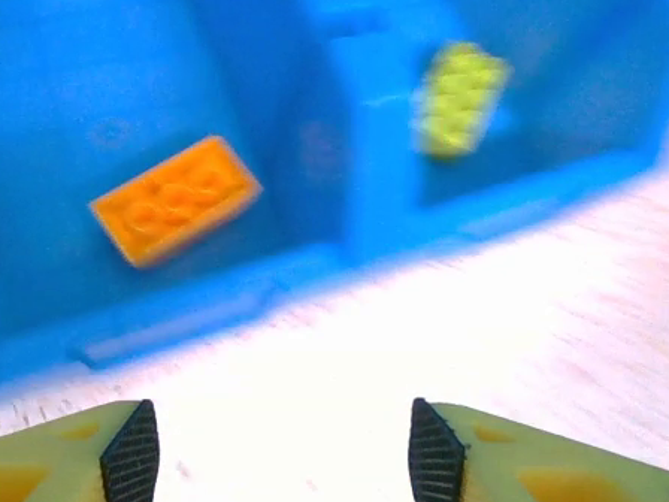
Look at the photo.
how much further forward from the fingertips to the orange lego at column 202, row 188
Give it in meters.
0.161

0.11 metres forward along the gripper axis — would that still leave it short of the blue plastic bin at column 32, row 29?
Yep.

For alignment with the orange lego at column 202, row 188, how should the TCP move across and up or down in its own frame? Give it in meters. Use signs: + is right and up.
[-0.036, -0.030]

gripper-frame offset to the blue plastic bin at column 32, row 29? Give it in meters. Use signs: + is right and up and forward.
[-0.131, 0.025, 0.238]

